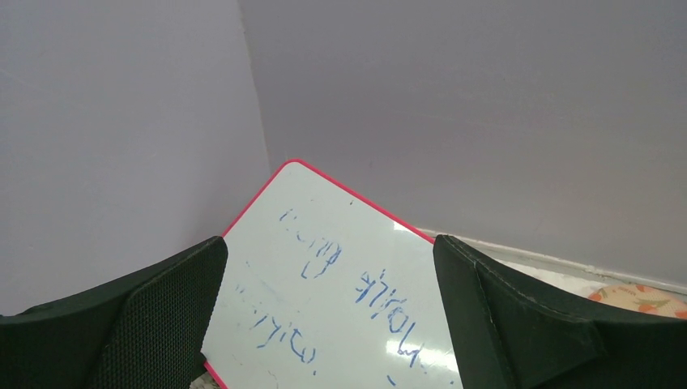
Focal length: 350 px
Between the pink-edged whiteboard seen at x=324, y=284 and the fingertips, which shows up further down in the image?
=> the pink-edged whiteboard seen at x=324, y=284
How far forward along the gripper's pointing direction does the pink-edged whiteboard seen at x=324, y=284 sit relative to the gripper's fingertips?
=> 12.1cm
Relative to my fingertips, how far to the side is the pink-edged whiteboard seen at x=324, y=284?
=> left by 2.0cm
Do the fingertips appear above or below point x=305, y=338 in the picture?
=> above
